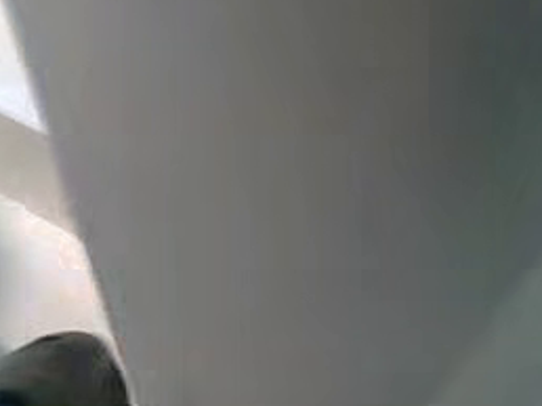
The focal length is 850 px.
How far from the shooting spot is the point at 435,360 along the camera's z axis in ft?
0.178

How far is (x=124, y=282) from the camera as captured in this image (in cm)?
5.8

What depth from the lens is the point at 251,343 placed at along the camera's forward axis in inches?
2.11

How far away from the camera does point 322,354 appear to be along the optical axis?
53mm

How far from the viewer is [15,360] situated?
0.259 feet

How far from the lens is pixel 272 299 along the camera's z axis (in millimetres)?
52

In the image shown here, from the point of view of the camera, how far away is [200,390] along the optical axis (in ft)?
0.188

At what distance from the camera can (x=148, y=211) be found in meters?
0.053

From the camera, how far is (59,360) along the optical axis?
3.10 inches
